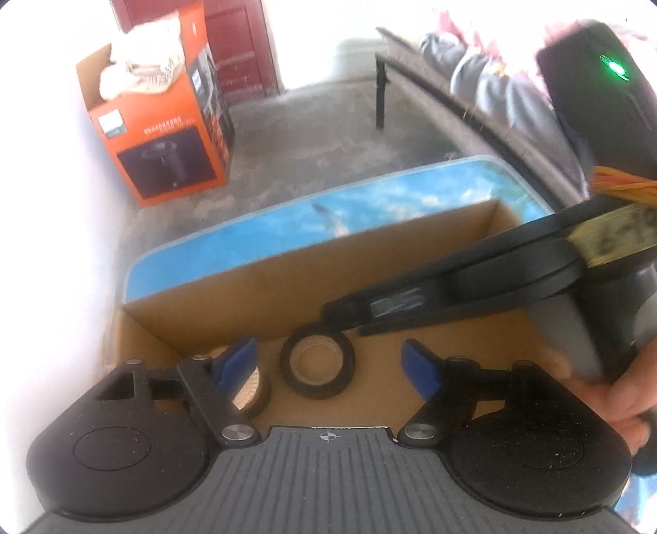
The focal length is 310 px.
Taking the open cardboard box seen at (287, 263) as the closer one, how much farther is the black tape roll seen at (317, 365)? No need to be exact. Tell me briefly.
Just about 0.05 m.

How far back from the lens is the bench seen at (431, 91)? No need to be exact. Tell me briefly.
0.76 m, roughly.

What depth would a depth sensor at the camera report for the orange product box seen at (163, 123)? No need to be exact. Tell me briefly.
I'd say 0.86 m.

Work out how far the spot at (285, 162) is from the camera's viewpoint. No need to be exact. Tell me briefly.
Its depth is about 1.20 m.

Let me know the depth of the spot at (238, 366). No need to be exact. Tell me briefly.
0.11 m, roughly.

Which of the spot at (469, 84) and the spot at (419, 355) is at the front, depth-wise? Tell me briefly.
The spot at (419, 355).

Is the spot at (375, 245) out past 0.45 m from the camera? Write 1 for yes and 0 for no.
0

